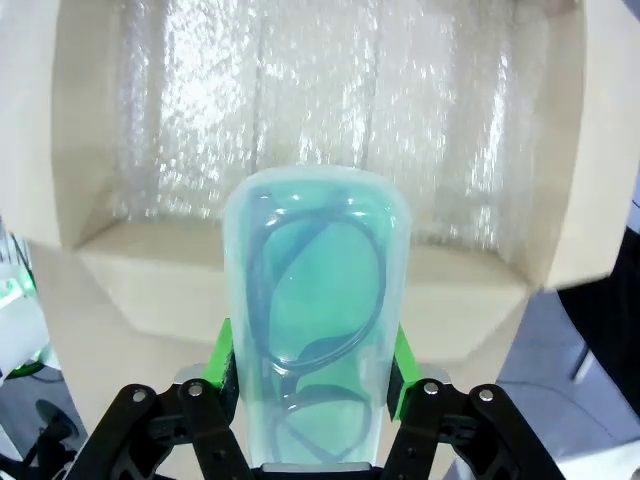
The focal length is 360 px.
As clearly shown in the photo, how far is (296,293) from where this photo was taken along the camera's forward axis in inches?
4.40

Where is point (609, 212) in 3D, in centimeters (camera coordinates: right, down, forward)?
(23.7, -2.8, 22.8)

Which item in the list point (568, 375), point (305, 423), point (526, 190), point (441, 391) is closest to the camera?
point (441, 391)

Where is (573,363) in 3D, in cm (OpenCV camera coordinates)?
(126.4, 58.3, 142.7)

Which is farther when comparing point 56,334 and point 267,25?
point 56,334

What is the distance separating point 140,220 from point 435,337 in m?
0.285

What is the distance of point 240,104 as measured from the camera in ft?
0.918

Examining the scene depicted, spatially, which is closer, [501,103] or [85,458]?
[85,458]

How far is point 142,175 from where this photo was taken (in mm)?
297

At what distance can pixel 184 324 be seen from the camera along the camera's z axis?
0.312 metres

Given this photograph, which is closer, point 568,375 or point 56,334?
point 56,334

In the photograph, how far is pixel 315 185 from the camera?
0.103m

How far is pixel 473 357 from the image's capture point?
37.6 cm

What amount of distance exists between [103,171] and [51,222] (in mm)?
67

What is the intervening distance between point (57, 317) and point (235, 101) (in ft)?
1.232

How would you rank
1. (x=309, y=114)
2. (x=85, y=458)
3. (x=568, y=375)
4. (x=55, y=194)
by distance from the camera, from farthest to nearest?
(x=568, y=375), (x=309, y=114), (x=55, y=194), (x=85, y=458)

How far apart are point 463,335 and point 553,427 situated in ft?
6.722

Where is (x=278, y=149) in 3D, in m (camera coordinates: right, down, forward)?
(-0.035, -0.081, 0.292)

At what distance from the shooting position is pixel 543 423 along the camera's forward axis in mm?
1587

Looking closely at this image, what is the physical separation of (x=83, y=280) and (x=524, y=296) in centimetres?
45.3

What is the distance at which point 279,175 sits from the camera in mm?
105

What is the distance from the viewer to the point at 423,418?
87mm

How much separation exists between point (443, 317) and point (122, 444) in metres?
0.245
